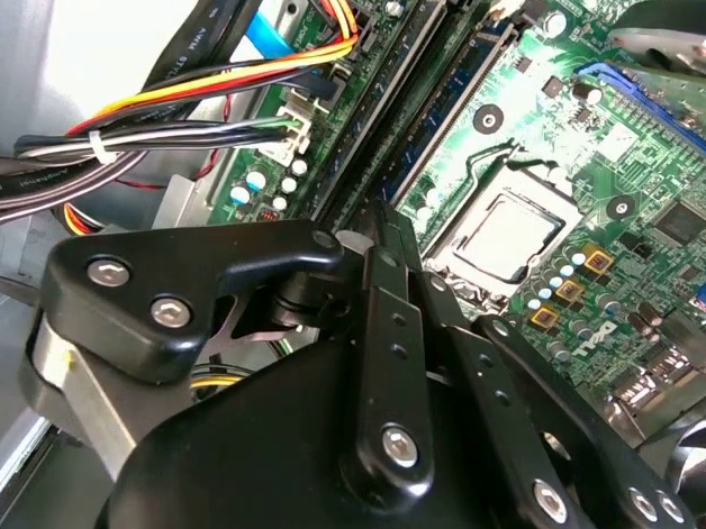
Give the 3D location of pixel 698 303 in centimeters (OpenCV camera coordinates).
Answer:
(17.2, 2.0, 22.0)

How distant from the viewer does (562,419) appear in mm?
101

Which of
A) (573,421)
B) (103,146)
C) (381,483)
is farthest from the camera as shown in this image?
(103,146)

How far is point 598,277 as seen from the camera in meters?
0.214

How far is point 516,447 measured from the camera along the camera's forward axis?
0.075 m

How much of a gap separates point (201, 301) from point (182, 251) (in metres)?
0.015

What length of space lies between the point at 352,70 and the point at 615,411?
234mm

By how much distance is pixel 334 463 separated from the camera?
0.217 feet

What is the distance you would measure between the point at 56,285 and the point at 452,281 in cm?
16.8

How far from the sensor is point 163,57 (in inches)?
4.54

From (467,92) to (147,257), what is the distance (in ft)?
0.392

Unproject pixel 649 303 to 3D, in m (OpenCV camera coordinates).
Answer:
(0.148, 0.020, 0.222)

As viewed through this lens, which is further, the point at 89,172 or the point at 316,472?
the point at 89,172

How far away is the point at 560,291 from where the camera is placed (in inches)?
8.20

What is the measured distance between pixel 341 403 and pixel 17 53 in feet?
0.652

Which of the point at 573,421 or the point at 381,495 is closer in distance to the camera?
the point at 381,495

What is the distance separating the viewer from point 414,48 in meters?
0.132

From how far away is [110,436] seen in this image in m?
0.065

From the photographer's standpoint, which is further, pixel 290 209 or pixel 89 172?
pixel 290 209

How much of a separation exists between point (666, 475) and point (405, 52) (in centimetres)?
20.6

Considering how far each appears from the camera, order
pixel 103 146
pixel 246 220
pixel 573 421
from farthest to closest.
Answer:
pixel 246 220, pixel 103 146, pixel 573 421

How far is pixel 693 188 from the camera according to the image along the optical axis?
0.190 metres

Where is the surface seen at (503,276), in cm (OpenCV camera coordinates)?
(6.9, 0.6, 20.6)
